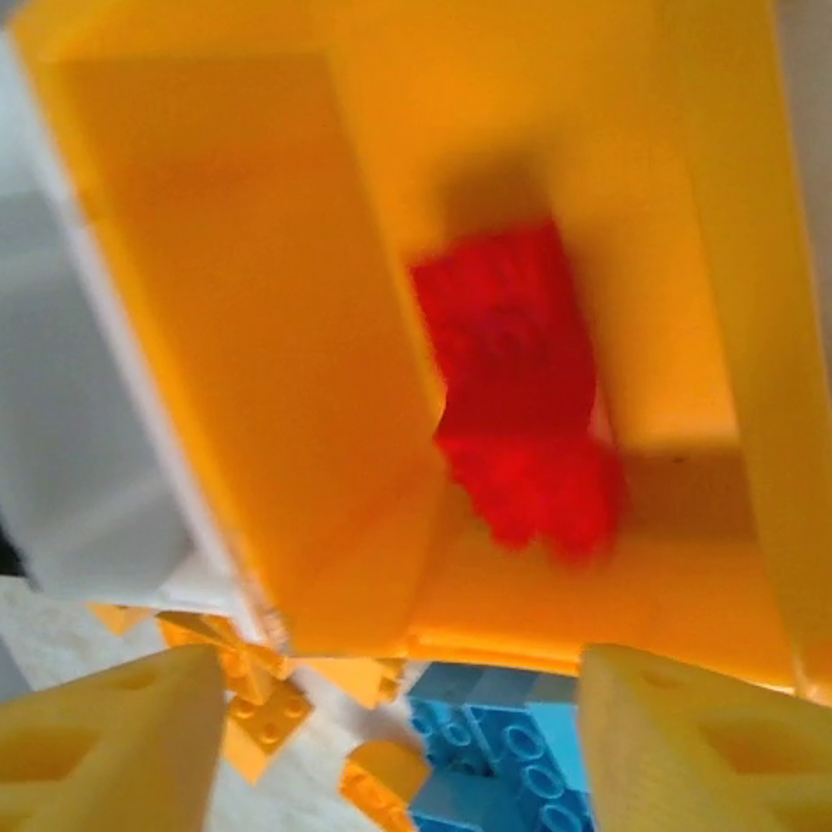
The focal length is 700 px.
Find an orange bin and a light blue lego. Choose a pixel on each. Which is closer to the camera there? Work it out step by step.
Orange bin: at (274, 145), depth ≈ 16.7 cm
Light blue lego: at (453, 801), depth ≈ 22.8 cm
Compare the depths: 16.7 < 22.8
Answer: orange bin
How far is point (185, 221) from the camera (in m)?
0.150
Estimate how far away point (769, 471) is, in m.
0.093
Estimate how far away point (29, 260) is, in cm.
24.3
